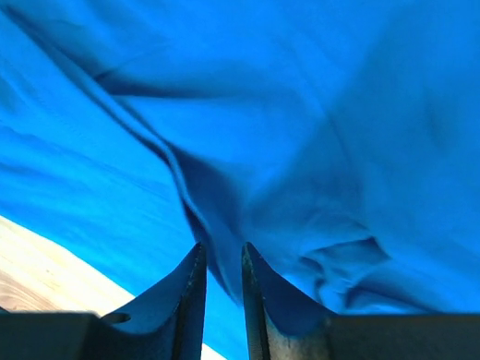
is it lined up with the teal cloth @ (x=351, y=124) within 0.03 metres or not
Reply YES or NO.
NO
Moving forward 0.04 metres along where it's aimed, does the hand stay short of the teal cloth @ (x=351, y=124)? Reply YES or NO.
NO
